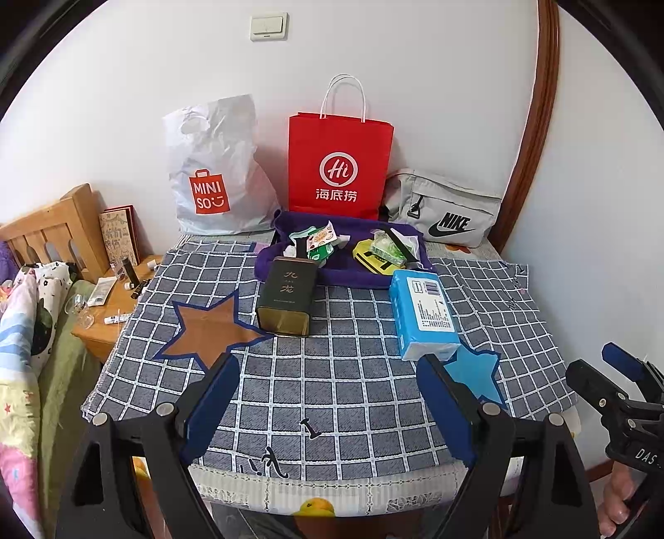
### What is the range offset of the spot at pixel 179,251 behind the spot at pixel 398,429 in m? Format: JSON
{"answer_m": 0.208}

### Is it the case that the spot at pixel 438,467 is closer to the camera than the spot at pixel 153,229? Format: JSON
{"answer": true}

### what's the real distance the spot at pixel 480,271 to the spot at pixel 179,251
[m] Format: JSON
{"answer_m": 0.736}

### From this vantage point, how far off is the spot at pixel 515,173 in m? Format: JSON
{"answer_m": 0.615}

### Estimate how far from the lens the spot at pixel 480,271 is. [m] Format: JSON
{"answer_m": 0.577}

